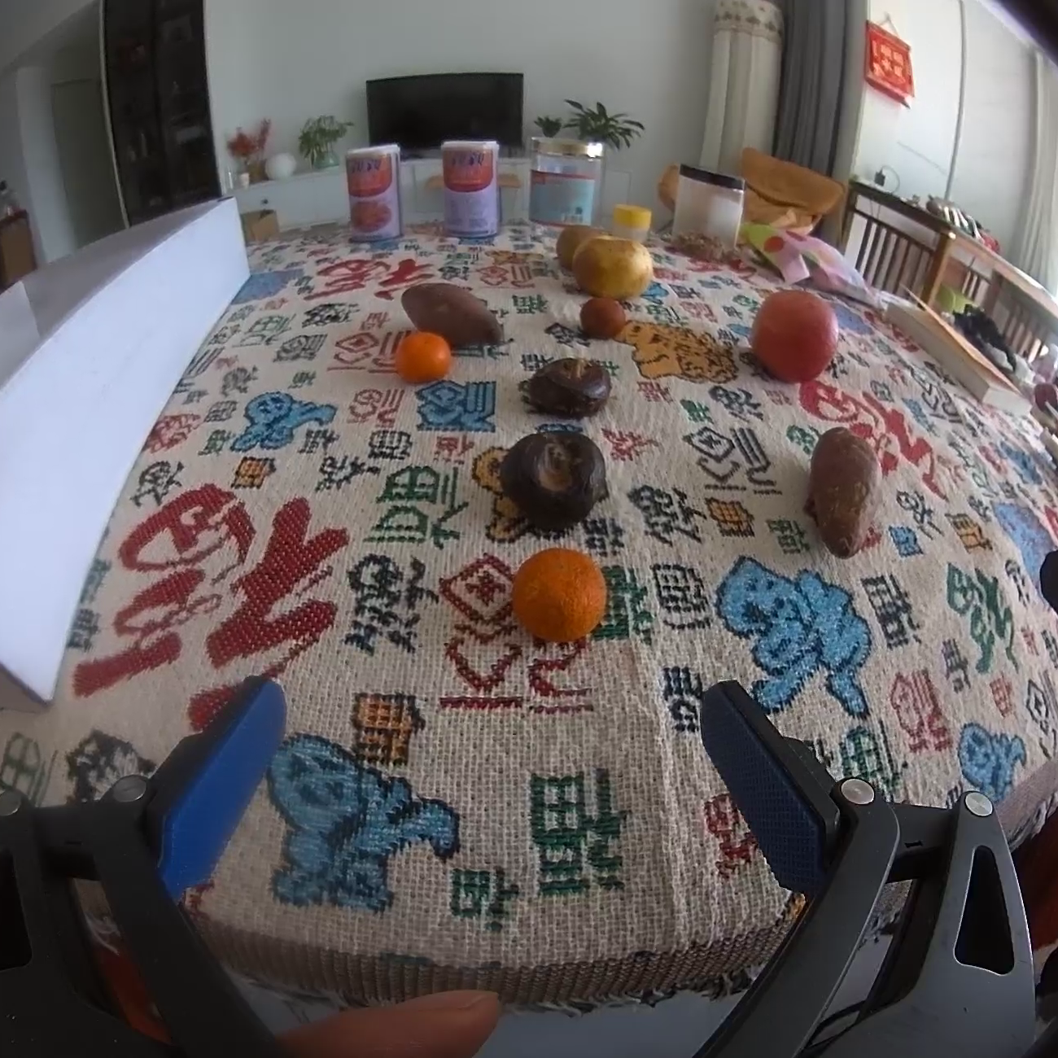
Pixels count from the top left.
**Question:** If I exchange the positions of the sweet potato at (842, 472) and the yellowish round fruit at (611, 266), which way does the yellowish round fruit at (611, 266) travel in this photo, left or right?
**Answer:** right

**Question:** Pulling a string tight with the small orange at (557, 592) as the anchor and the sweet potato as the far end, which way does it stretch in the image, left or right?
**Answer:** right

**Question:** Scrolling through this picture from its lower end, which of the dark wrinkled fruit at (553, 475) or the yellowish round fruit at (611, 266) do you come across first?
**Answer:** the dark wrinkled fruit

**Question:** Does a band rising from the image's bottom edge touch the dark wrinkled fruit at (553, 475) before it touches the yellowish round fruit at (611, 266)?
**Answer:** yes

